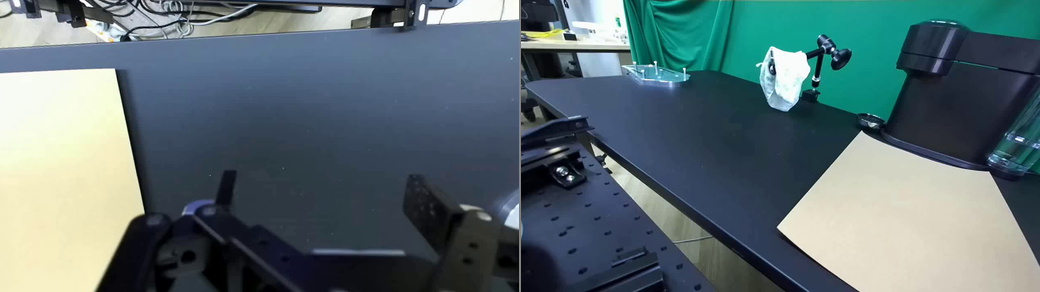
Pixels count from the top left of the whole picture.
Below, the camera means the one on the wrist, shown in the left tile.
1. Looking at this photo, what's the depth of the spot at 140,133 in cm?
48.2cm.
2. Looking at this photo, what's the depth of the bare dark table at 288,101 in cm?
47.7cm.
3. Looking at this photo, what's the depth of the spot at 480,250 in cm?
8.8cm.
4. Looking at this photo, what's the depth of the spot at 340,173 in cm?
52.3cm.
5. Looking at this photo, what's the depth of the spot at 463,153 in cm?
52.4cm.
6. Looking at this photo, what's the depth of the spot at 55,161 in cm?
49.0cm.
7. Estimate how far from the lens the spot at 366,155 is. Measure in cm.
51.5cm.
